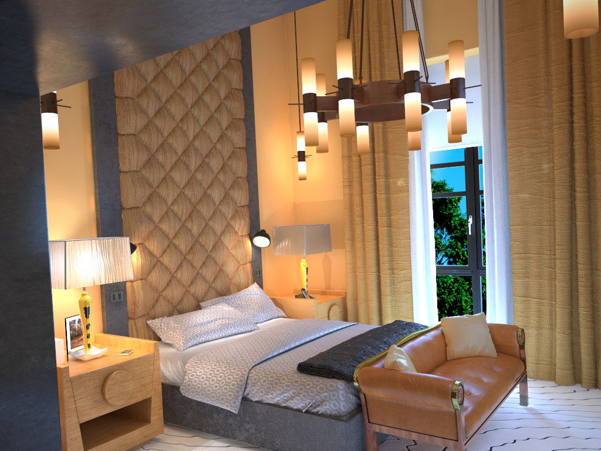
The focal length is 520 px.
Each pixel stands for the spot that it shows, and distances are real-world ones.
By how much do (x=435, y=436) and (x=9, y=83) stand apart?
267cm

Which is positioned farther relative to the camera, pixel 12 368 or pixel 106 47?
pixel 12 368

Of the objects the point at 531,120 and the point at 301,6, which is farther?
the point at 531,120

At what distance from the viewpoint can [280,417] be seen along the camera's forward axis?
126 inches

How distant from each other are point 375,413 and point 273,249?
8.75 ft

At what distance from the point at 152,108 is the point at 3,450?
2.90m

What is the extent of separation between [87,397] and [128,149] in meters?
1.93

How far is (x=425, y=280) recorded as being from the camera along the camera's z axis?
5141 millimetres

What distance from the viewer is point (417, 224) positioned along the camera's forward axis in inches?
200

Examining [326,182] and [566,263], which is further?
[326,182]

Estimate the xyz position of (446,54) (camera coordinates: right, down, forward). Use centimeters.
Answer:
(140, -174, 498)

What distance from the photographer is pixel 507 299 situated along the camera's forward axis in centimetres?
463

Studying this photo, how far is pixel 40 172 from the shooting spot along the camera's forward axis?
7.79 feet

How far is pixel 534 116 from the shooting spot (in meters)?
4.42

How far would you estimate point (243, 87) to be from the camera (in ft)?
17.5

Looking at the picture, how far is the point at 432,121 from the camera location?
532 cm

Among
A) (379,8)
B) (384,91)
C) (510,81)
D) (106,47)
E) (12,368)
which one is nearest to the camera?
(106,47)

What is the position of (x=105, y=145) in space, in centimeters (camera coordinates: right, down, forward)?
(-150, -70, 401)

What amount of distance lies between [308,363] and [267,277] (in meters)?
2.51

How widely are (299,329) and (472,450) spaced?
1545 millimetres

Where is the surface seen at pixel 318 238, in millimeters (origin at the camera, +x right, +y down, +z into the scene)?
(185, 23, 5380)

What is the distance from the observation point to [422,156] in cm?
507

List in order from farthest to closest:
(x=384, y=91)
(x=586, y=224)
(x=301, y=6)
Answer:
(x=586, y=224) > (x=384, y=91) > (x=301, y=6)
